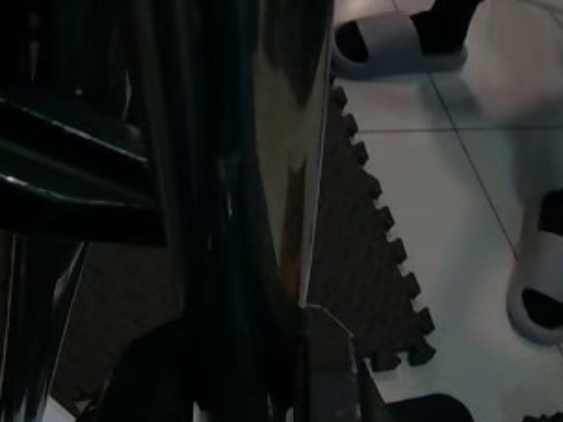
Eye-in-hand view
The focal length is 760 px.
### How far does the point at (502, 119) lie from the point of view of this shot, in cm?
124.5 centimetres

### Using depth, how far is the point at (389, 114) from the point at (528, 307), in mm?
369 millimetres

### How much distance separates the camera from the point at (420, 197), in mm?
1086 millimetres

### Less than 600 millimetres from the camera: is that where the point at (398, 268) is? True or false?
False

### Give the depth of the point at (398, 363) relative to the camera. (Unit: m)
0.911 metres

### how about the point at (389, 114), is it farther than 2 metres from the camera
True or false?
False

